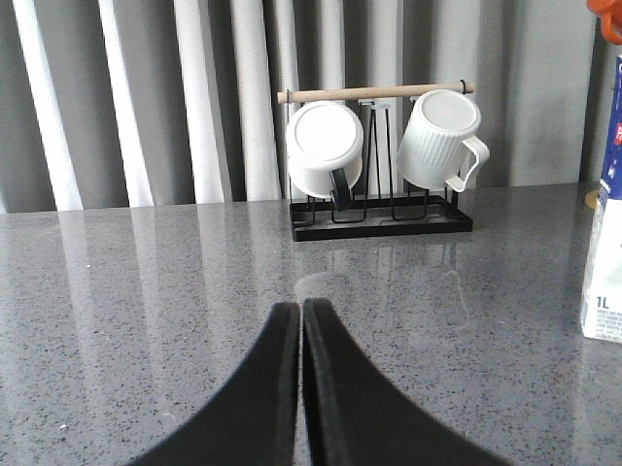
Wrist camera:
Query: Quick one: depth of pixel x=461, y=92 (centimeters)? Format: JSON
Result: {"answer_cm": 60.1}
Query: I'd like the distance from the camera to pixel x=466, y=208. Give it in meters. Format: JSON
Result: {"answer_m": 0.696}
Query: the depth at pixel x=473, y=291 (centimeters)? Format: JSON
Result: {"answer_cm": 43.9}
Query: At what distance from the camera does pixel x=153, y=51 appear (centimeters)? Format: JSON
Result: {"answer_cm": 73.8}
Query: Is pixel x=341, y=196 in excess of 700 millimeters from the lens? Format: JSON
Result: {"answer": false}
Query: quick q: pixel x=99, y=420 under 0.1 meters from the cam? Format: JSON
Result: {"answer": false}
